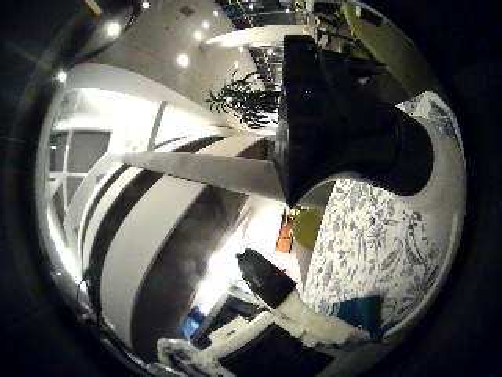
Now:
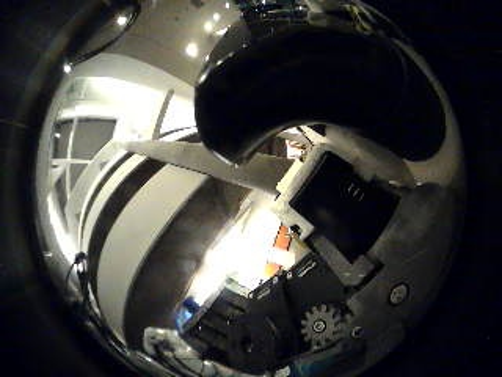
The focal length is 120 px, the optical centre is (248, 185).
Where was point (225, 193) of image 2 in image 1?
[224, 201]
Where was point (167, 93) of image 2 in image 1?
[160, 104]
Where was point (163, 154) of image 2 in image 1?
[160, 165]
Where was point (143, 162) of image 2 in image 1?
[140, 174]
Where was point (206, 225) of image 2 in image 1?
[206, 234]
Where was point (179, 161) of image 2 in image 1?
[177, 171]
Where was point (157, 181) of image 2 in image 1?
[156, 192]
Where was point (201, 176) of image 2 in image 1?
[200, 186]
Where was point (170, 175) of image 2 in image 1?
[168, 185]
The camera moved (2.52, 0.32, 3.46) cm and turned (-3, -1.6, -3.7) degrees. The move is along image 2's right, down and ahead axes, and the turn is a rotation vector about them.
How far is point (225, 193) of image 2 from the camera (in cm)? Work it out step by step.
In image 1: (224, 201)
Lens distortion: small
Without the rotation = (224, 201) rotated by (3, 1.6, 3.7) degrees = (227, 193)
Shift in x = 227 - 225 = 2 px, too small to triangulate
Estimated depth ~ 268.5 cm
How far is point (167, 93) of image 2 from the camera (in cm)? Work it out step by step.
In image 1: (160, 104)
Lens distortion: too large to triangulate
Estimated depth ~ 268.0 cm
